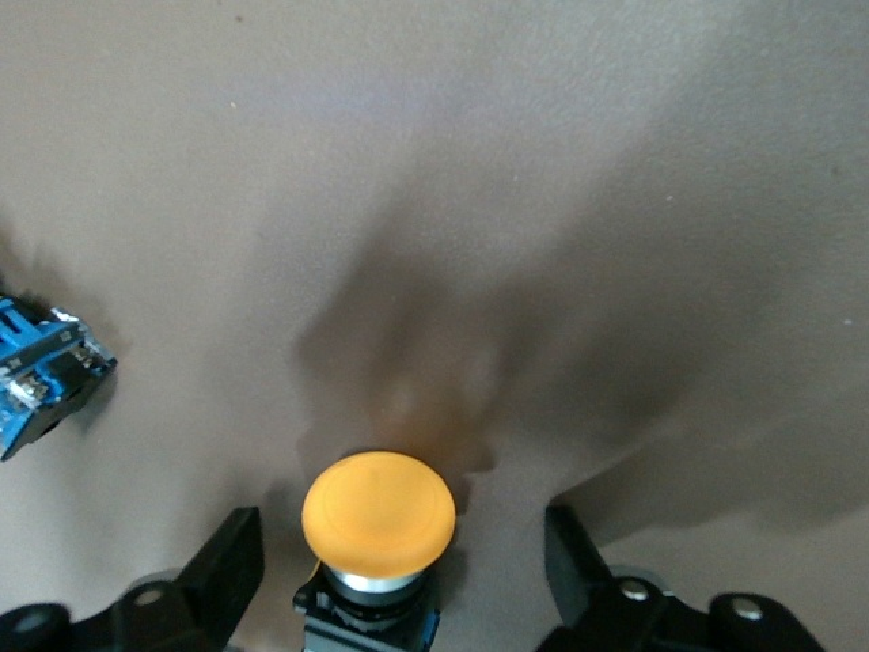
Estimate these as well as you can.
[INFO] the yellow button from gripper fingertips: 0.036 metres
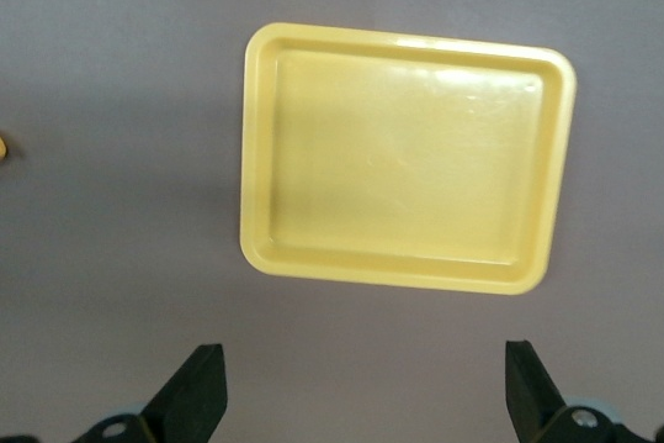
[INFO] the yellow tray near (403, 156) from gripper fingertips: 0.370 metres
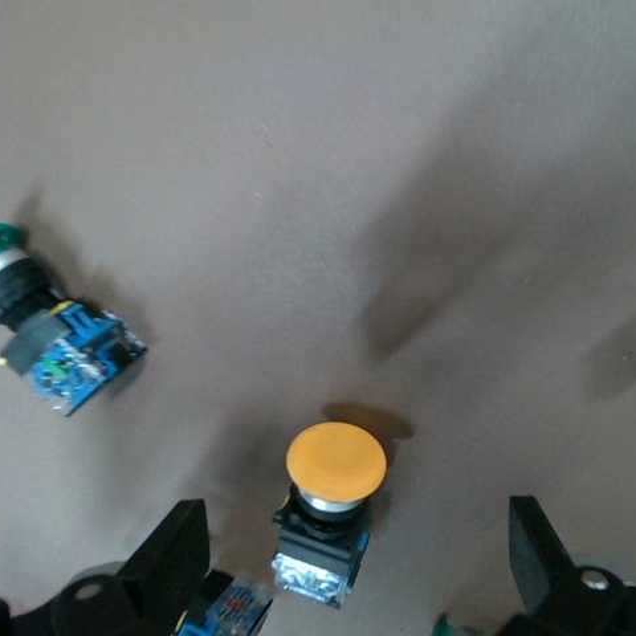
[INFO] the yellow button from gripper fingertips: 0.037 metres
